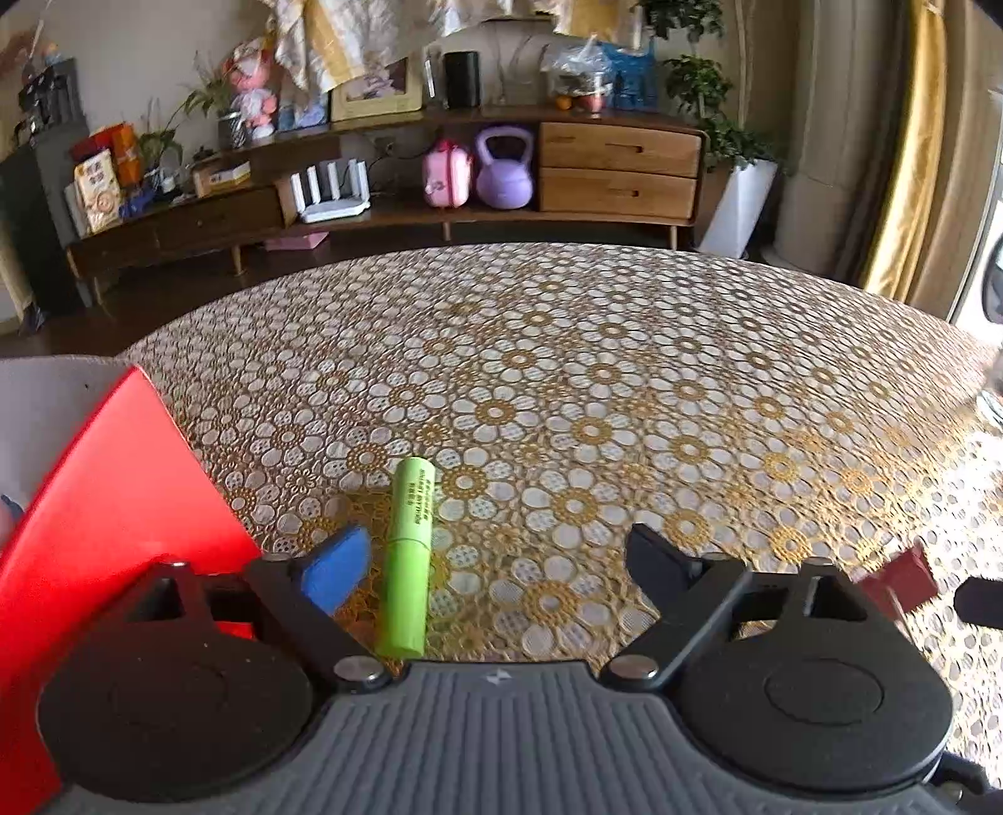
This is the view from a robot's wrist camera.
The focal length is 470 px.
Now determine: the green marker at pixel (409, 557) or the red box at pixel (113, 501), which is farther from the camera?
green marker
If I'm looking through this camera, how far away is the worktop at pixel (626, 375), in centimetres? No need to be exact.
26
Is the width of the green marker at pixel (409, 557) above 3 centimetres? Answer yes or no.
no
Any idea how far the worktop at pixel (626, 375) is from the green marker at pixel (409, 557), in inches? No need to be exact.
6
